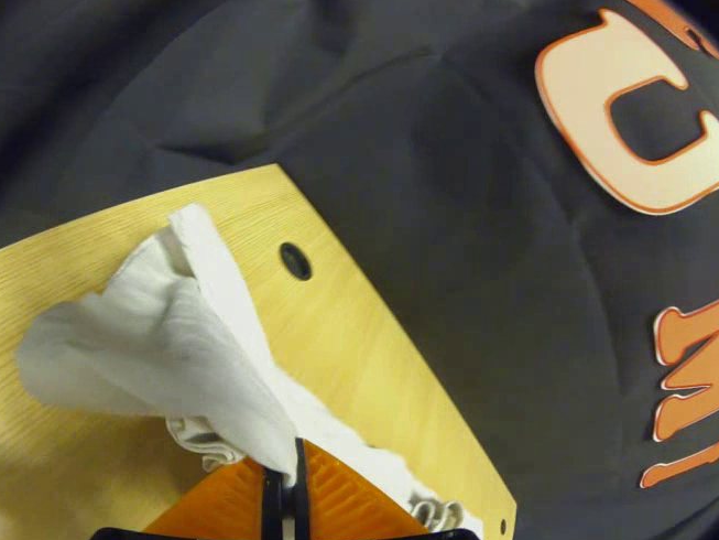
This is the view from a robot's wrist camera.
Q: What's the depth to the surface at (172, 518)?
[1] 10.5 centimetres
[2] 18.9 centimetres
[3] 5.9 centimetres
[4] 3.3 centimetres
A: 3
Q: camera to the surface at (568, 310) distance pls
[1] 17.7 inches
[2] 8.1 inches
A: 1
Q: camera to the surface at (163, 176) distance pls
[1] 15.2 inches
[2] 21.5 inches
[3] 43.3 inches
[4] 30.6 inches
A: 1
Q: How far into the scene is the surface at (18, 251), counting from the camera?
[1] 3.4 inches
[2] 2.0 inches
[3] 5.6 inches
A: 3
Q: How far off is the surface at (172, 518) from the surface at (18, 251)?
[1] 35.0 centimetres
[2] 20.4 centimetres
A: 2
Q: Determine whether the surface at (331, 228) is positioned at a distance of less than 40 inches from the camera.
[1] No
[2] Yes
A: 2
